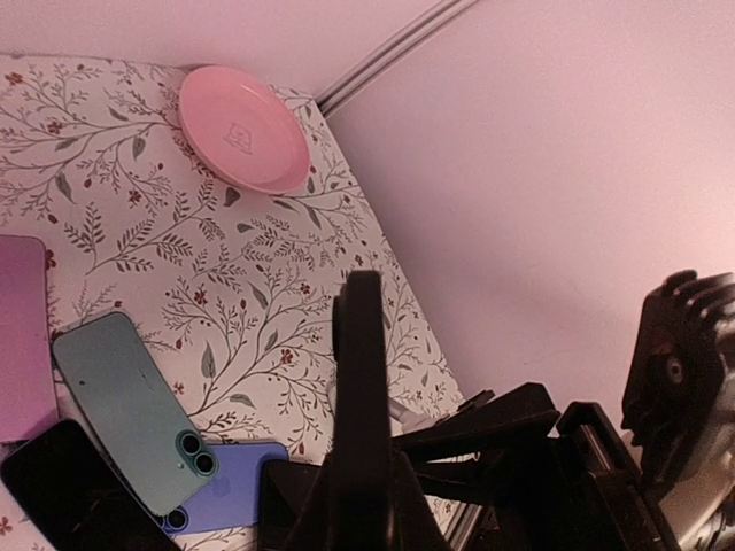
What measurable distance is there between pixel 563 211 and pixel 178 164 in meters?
0.518

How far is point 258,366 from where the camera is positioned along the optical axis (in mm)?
352

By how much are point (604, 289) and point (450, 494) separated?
19.54 inches

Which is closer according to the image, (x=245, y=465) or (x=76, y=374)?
(x=76, y=374)

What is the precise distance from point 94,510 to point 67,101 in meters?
0.352

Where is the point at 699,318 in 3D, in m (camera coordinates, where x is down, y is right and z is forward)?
(0.011, 0.077, 0.067)

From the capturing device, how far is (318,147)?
59.2 cm

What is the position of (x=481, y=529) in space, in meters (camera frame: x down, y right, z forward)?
(0.397, 0.181, 0.491)

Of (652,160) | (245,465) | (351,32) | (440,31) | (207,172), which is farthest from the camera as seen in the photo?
(440,31)

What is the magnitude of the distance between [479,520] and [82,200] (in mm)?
650

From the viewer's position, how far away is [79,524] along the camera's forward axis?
0.166 m

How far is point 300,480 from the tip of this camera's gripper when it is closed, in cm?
26.2

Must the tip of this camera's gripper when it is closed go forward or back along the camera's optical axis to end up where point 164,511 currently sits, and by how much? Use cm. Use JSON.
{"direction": "forward", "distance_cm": 11.7}

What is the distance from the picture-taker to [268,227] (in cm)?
43.7

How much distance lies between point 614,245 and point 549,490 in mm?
485

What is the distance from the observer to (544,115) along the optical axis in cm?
51.1

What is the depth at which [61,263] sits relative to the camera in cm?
24.0

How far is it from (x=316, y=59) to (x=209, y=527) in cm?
61.8

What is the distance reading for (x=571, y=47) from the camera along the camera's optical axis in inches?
18.27

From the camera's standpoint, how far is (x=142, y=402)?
9.51 inches

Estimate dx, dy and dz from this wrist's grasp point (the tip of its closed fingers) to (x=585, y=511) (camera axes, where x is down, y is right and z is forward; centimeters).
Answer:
(3.3, 7.7, 1.0)

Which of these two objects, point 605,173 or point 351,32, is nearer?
point 605,173

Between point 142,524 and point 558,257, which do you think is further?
point 558,257

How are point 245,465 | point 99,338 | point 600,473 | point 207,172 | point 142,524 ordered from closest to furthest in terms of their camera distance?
point 600,473 < point 142,524 < point 99,338 < point 245,465 < point 207,172

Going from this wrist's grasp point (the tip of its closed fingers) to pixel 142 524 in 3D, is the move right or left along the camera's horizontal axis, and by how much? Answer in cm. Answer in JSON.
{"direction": "left", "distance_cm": 14.8}

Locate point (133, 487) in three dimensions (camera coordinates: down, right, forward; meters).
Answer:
(0.146, -0.155, 0.204)

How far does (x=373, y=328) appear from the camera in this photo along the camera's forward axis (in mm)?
74
